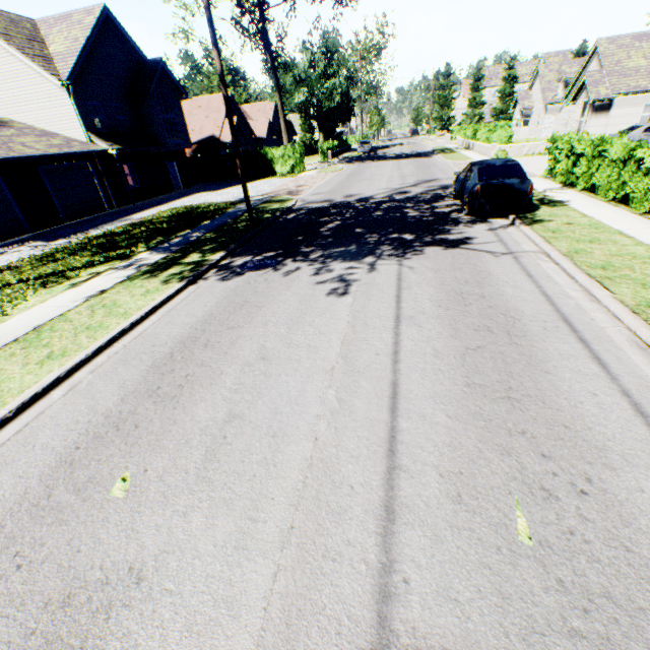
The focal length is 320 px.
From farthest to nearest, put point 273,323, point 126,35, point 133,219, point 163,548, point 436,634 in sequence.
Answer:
point 126,35
point 133,219
point 273,323
point 163,548
point 436,634

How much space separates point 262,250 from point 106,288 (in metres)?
4.45

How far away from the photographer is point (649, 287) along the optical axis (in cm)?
579

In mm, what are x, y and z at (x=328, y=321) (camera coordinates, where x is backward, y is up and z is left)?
(-6074, 66, -66)

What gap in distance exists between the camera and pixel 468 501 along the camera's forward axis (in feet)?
9.78

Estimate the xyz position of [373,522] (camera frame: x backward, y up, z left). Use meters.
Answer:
(-2.90, -1.76, -0.43)

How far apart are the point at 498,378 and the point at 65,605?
4.95m

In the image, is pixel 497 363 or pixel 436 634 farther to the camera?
pixel 497 363

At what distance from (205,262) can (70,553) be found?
780cm

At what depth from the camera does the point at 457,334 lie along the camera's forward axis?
530cm

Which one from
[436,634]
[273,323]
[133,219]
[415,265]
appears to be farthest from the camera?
[133,219]

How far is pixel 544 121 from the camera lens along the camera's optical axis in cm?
3738

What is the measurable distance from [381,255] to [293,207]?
897 centimetres

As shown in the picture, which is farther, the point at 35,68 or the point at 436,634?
the point at 35,68

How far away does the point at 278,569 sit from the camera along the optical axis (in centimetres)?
265

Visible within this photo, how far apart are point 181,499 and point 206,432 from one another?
0.85 meters

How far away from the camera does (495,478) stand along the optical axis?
314 centimetres

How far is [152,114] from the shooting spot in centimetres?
2362

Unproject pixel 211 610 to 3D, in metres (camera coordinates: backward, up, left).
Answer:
(-2.46, -2.16, 0.86)

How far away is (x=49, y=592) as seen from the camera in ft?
8.79

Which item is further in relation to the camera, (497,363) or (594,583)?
(497,363)

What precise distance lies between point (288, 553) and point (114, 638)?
1343 millimetres

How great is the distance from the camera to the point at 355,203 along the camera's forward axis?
1552cm
